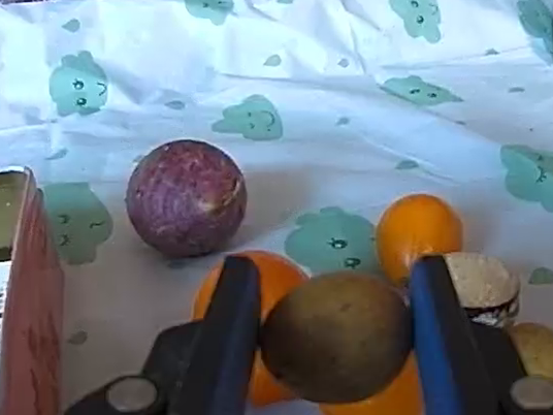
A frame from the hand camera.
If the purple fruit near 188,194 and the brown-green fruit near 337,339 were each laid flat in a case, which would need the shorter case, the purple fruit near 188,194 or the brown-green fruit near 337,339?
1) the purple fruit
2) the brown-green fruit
2
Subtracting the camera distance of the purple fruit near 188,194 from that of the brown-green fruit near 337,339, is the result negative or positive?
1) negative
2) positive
1
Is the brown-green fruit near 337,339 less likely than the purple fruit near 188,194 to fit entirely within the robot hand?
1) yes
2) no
2
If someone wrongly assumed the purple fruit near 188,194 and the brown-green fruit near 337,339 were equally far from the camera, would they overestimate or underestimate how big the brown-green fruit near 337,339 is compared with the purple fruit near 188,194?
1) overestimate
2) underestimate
1
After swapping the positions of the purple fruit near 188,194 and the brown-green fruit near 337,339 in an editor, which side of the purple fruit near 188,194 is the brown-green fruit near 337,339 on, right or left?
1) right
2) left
2
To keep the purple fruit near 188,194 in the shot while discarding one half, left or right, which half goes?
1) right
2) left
1
